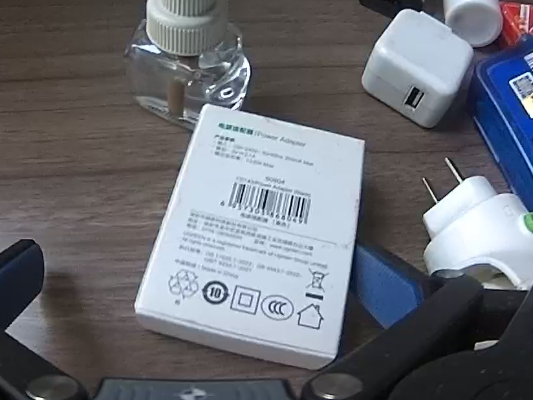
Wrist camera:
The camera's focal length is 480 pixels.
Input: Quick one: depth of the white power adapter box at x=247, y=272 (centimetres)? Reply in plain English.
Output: 13.6 cm, roughly.
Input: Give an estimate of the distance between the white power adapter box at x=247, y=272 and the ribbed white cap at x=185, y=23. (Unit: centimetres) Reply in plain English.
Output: Around 7.9 cm.
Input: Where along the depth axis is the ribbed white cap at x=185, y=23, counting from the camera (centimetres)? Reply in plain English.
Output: The ribbed white cap at x=185, y=23 sits about 15.2 cm away.
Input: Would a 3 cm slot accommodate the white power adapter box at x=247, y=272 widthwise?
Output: no
